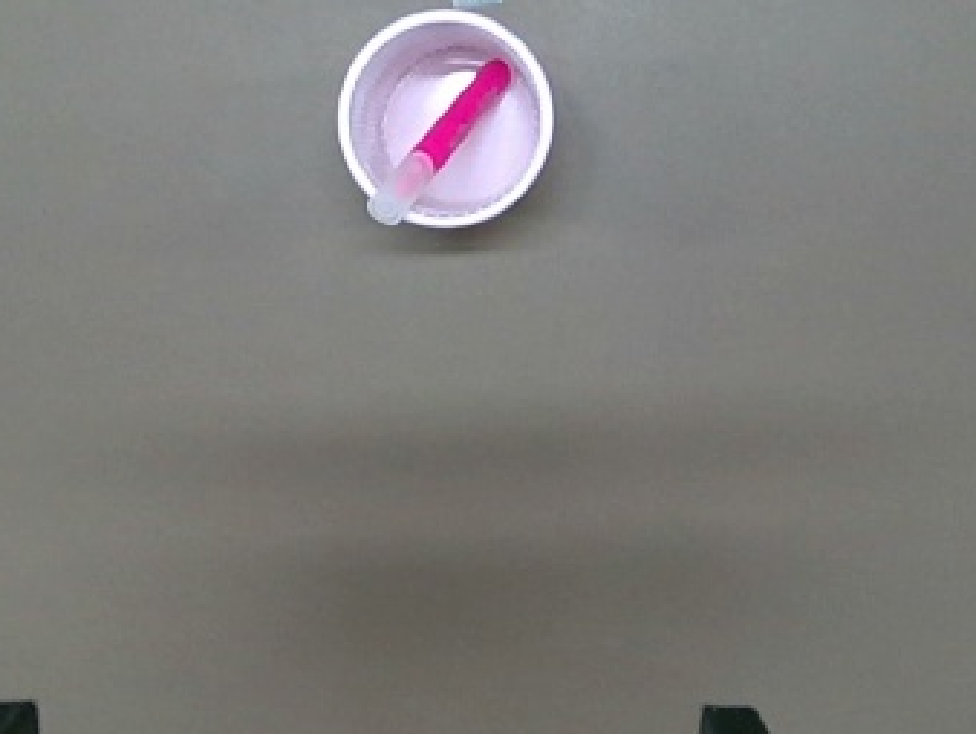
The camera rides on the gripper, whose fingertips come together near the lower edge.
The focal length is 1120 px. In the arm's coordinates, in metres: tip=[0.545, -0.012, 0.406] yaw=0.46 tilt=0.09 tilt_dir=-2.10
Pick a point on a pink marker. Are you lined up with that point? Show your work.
Pink marker: pixel (399, 192)
Going straight down, the gripper lands at: (489, 315)
Error right in the image ≈ -0.032 m
Error up in the image ≈ 0.067 m
Image right, in the arm's axes = (cos(yaw), sin(yaw)) = (cos(0.46), sin(0.46)) = (0.896, 0.444)
Image up, in the arm's axes = (-sin(yaw), cos(yaw)) = (-0.444, 0.896)
Move = error right · image right + error up · image up = -0.032 · (0.896, 0.444) + 0.067 · (-0.444, 0.896) = (-0.058, 0.046) m
New position = tip + move = (0.545, -0.012) + (-0.058, 0.046) = (0.487, 0.034) m
Distance to move = √((-0.058)² + 0.046²) = 0.074 m
Lined up (within 0.02 m)? 0.074 ≥ 0.02, so no
